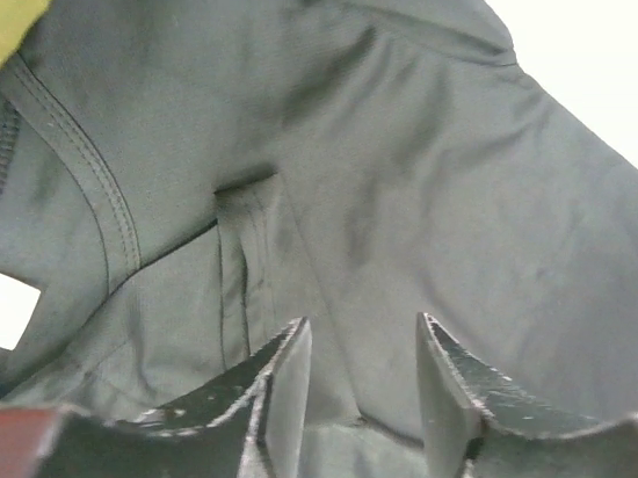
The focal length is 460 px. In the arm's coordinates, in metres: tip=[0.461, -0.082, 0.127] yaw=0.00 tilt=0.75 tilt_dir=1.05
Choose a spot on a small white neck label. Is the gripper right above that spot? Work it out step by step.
Small white neck label: at (13, 299)
Where the gripper would land: (279, 262)
Gap right in the image: about -0.120 m
Gap up in the image: about -0.006 m
Image right, in the arm's axes = (cos(yaw), sin(yaw)) = (cos(0.00), sin(0.00)) = (1.000, 0.000)
Image up, in the arm's axes = (-sin(yaw), cos(yaw)) = (0.000, 1.000)
Move = gap right * image right + gap up * image up = -0.120 * (1.000, 0.000) + (-0.006) * (0.000, 1.000) = (-0.120, -0.006) m
Target = tip + move = (0.461, -0.082) + (-0.120, -0.006) = (0.341, -0.088) m
Distance to move = sqrt((-0.120)^2 + (-0.006)^2) = 0.120 m
Lined up (within 0.02 m)? 0.120 >= 0.02, so no
